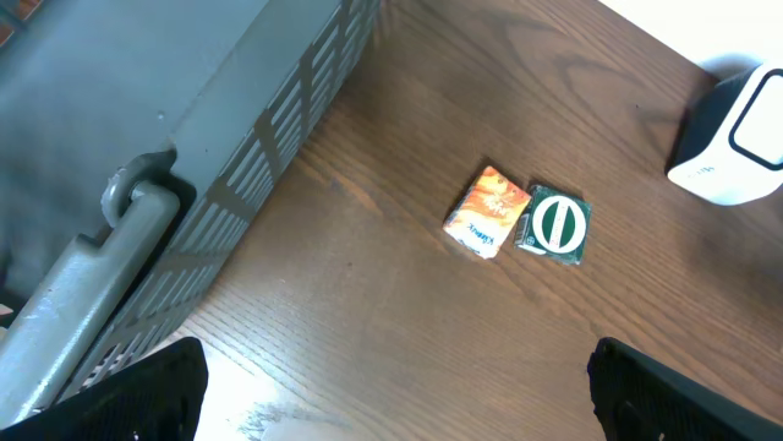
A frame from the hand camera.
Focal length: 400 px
Operator: Tell me how to nudge the arm so it's aiming right at the grey basket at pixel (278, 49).
Robot: 5.3 centimeters to the left and 6.3 centimeters up
Operator: does the orange packet fall within 44 centimeters of gripper tips
Answer yes or no.
Robot: yes
Operator: How much does the wrist need to advance for the fingertips to be even with the grey basket?
Robot: 12.7 centimeters
